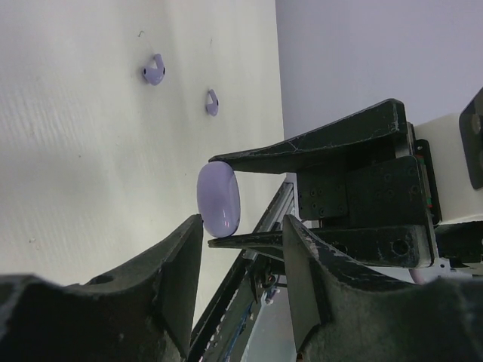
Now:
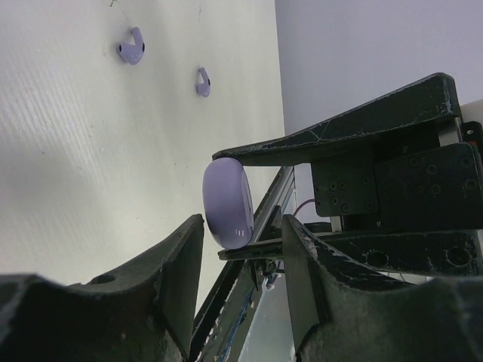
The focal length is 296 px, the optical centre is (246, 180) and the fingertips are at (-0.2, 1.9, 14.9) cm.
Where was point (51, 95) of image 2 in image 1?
[89, 109]
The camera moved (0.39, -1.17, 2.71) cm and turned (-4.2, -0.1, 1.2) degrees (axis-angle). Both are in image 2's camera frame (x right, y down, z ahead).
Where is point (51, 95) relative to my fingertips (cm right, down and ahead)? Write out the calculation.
Same point in image 1: (89, 109)
Lens distortion: small
With the camera's turn undone = (89, 109) rotated by (4.2, 0.1, -1.2) degrees = (85, 89)
Shift in x = 85 − 51 = 34 px
Pixels from centre = 85 − 246 = -161 px
Depth = (focal length × move right − pixels from centre × move ahead) ÷ shift = (296 × 0.39 − (-161) × 2.71) ÷ 34 = (115.44 − (-436.31)) ÷ 34 = 551.75 ÷ 34 = 16.2 cm
Right of the camera = (x − centre x) × depth ÷ focal length = (51 − 246) × 16.2 ÷ 296 = -10.7 cm
Down from the camera = (y − centre y) × depth ÷ focal length = (95 − 180) × 16.2 ÷ 296 = -4.7 cm
From the fingertips = (right, down, depth) − fingertips = (-10.7, -4.7, 16.2) − (-0.2, 1.9, 14.9) = (-10.5, -6.6, 1.3) cm
Between the fingers? no
